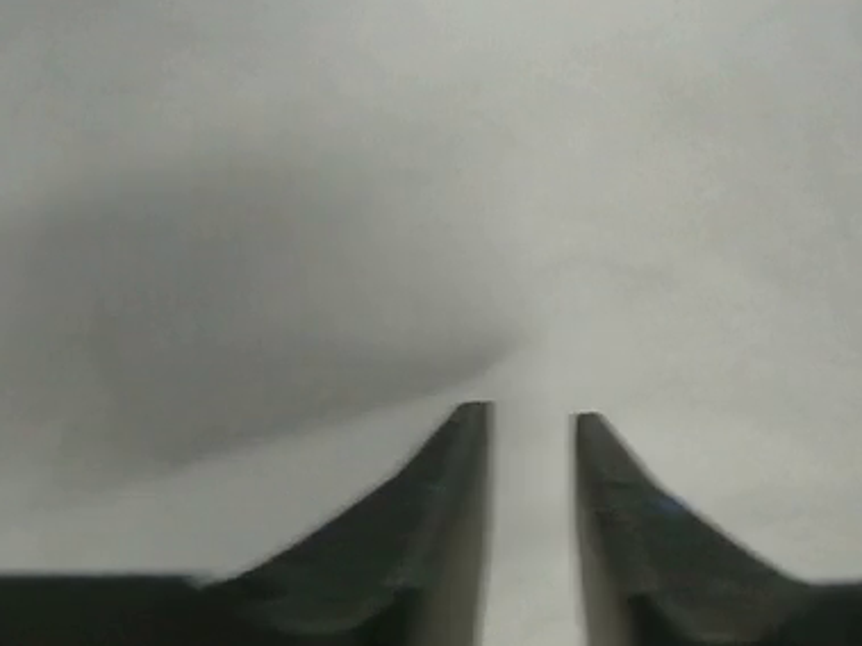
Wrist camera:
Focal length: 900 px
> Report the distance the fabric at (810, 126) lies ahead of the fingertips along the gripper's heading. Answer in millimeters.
57 millimeters.
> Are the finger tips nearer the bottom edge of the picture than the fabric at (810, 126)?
Yes.
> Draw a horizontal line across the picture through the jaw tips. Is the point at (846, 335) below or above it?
Above.
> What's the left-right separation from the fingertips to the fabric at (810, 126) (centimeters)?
Right 5.4 centimeters.
